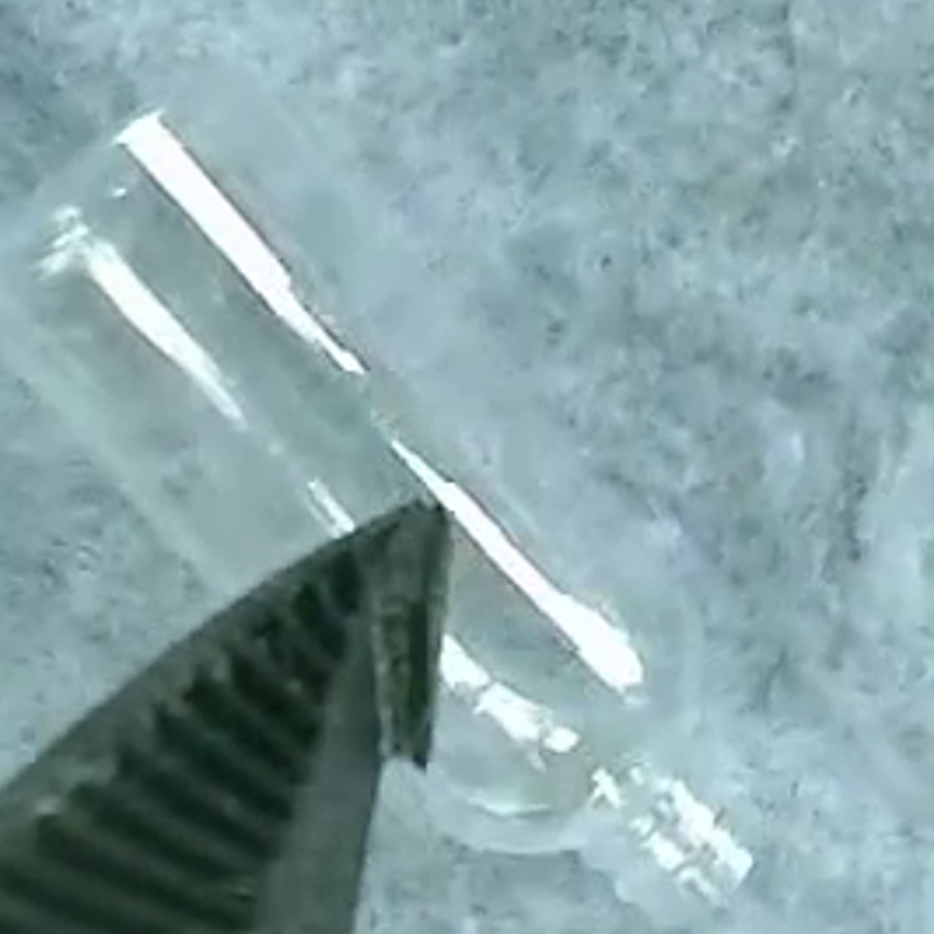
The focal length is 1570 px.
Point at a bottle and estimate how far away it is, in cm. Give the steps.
Position in the image: (138, 295)
Edge pixels: (40, 198), (710, 903)
Size in the image = √((710 − 40)² + (903 − 198)²) = 973 px
True size ≈ 12.6 cm
Distance from the camera = focal length × true size / size in the image = 1570 × 12.6 / 973 = 20.3 cm
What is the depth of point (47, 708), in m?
0.198
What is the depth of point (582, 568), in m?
0.207
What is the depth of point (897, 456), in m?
0.213
